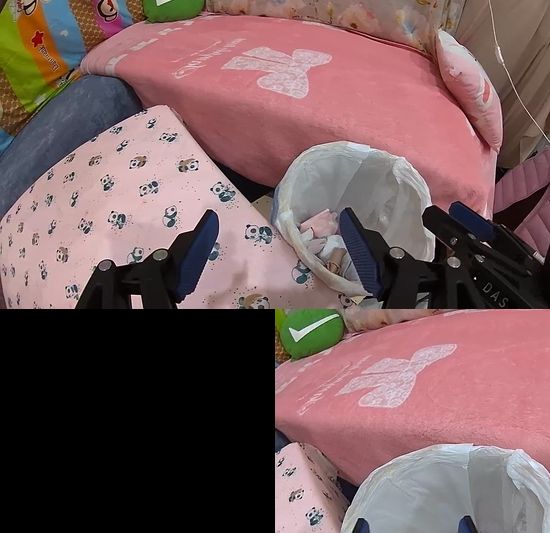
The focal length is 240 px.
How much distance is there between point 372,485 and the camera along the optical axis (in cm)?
30.1

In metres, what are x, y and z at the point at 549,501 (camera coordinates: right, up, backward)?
(0.134, -0.073, -0.196)

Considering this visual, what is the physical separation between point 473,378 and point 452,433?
0.136 metres

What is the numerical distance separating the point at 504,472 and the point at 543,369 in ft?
0.690

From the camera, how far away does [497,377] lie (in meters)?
0.388

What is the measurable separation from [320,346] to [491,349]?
952 millimetres

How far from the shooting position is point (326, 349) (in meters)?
1.158

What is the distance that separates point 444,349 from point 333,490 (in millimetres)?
412

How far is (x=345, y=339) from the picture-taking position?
1165 mm

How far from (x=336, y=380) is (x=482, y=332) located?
412mm

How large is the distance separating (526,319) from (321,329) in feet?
3.191

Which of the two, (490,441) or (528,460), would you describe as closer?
(528,460)

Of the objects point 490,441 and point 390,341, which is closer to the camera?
point 490,441

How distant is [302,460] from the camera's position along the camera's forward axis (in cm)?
46.6

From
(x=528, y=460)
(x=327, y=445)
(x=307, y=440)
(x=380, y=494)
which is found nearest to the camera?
(x=528, y=460)

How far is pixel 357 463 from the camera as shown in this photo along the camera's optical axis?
50.7cm

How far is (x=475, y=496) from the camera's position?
0.337m

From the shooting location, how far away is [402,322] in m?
1.051

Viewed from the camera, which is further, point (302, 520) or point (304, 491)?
point (304, 491)

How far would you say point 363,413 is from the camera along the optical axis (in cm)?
42.8

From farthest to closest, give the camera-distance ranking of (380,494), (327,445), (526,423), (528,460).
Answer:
1. (327,445)
2. (380,494)
3. (526,423)
4. (528,460)

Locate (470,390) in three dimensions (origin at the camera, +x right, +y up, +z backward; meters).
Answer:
(0.093, 0.052, -0.380)

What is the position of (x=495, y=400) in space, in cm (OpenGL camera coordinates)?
(12.1, 3.3, -33.9)
